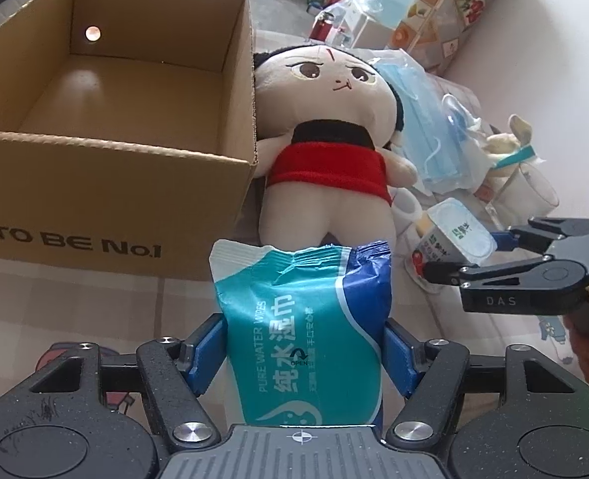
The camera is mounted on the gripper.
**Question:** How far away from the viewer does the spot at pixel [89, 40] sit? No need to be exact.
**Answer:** About 35 cm.

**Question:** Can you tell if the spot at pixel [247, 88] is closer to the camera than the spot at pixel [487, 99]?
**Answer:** Yep.

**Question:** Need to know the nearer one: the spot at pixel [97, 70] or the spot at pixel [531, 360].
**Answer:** The spot at pixel [531, 360].

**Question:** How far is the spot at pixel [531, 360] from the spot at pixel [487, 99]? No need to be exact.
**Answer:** About 101 cm.

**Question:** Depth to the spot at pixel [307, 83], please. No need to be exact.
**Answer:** About 27 cm.

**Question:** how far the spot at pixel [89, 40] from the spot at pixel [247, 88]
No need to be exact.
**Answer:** About 29 cm.

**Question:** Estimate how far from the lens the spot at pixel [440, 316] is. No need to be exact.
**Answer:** About 29 cm.

